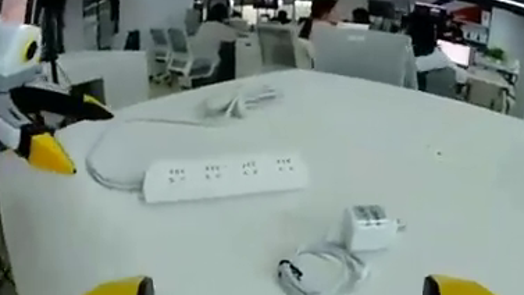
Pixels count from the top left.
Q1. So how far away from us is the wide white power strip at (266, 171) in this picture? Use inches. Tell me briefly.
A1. The wide white power strip at (266, 171) is at a depth of 14.1 inches.

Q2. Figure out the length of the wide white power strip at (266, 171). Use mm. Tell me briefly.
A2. The actual length of the wide white power strip at (266, 171) is close to 206 millimetres.

